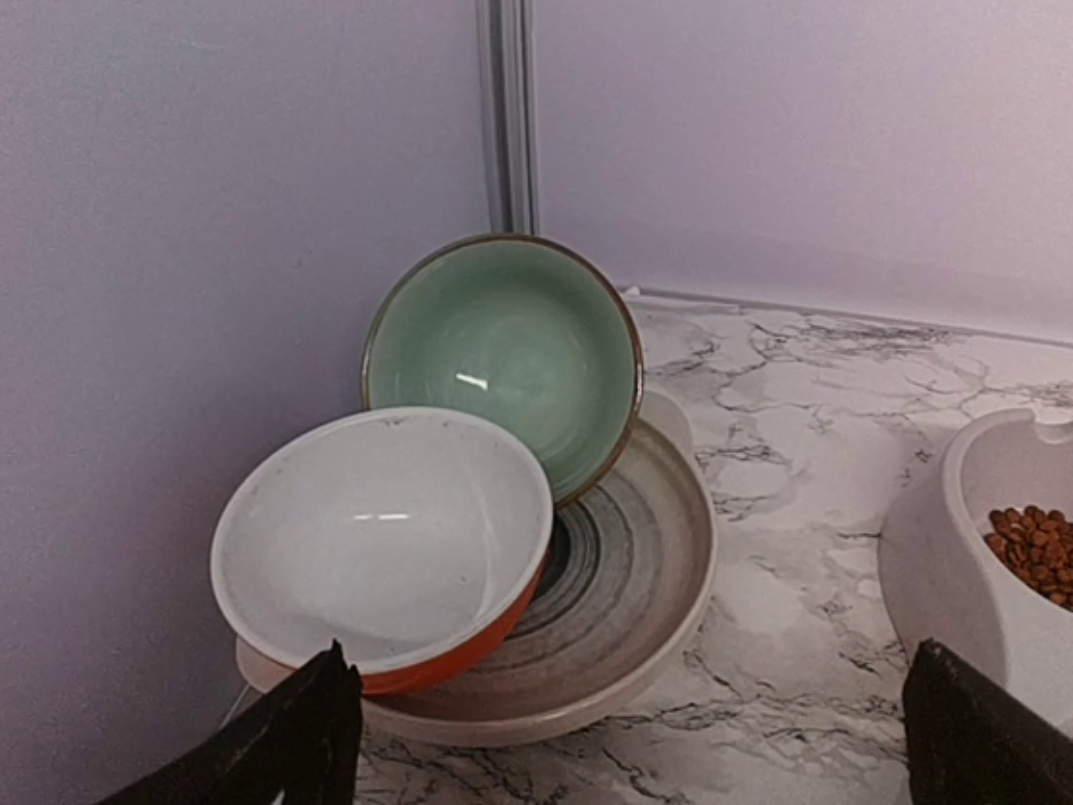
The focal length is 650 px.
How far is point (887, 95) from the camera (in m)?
0.393
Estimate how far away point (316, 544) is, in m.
0.219
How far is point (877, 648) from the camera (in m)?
0.224
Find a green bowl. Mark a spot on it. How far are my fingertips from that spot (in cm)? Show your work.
Where the fingertips would meet: at (630, 693), depth ≈ 9.3 cm
Green bowl: at (507, 332), depth ≈ 28.9 cm
Ahead = object depth - fingertip depth = 28.9 - 9.3 = 19.6 cm
Right of the fingertips ≈ -5.4 cm
Down from the fingertips ≈ -6.4 cm
Distance = √(ahead² + right² + down²) = √(19.6² + (-5.4)² + (-6.4)²) = 21.3 cm
